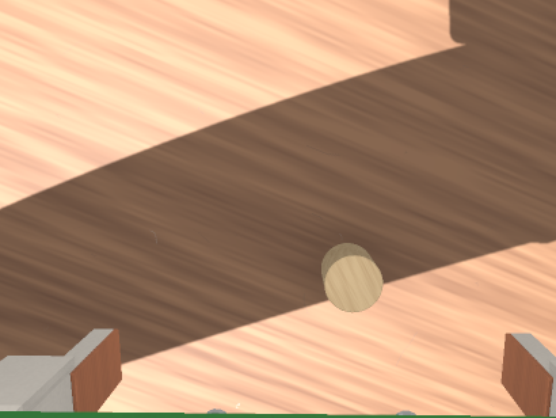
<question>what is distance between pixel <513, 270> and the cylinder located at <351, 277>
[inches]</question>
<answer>4</answer>
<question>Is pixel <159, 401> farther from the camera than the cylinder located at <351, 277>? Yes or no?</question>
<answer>Yes.</answer>
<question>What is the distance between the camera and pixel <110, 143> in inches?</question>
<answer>10</answer>
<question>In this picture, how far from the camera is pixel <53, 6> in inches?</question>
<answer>10</answer>
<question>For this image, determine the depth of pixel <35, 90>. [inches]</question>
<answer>10</answer>
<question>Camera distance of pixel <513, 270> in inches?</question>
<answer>10</answer>
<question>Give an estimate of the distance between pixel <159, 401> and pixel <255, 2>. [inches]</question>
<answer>9</answer>
